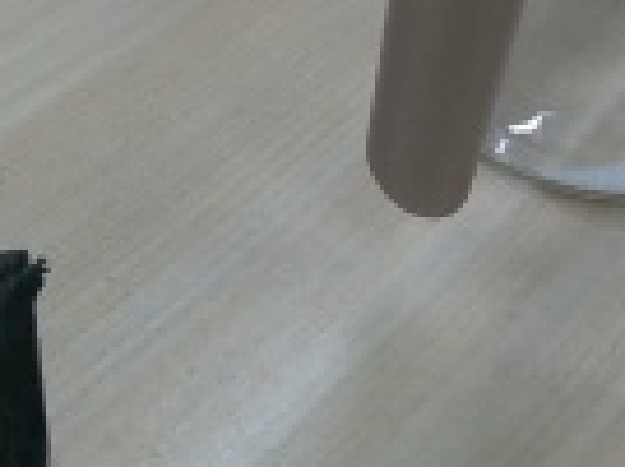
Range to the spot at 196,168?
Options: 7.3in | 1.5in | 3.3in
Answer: 7.3in
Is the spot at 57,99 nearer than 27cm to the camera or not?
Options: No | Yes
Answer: Yes
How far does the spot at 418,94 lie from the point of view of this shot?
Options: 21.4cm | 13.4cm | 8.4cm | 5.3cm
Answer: 13.4cm
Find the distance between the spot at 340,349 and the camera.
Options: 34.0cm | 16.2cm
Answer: 16.2cm
